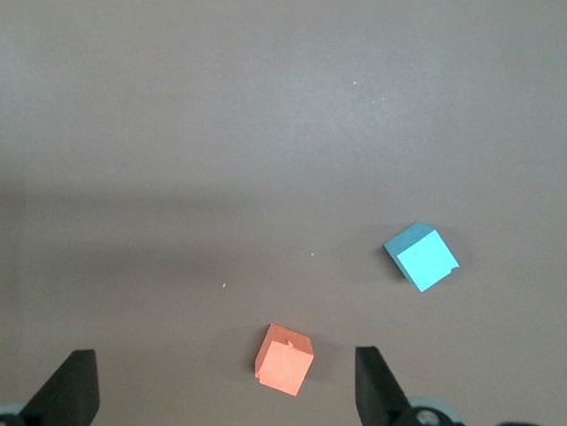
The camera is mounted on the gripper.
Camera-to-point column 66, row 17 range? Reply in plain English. Its depth is about 55 centimeters.
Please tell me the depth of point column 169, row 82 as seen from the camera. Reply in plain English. Close to 57 centimeters.
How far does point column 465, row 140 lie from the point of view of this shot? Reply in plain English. Estimated at 60 centimeters.
